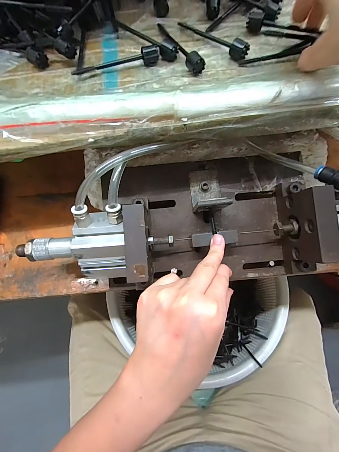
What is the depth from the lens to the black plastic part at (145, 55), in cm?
23.0
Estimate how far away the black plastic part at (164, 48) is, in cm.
24.3
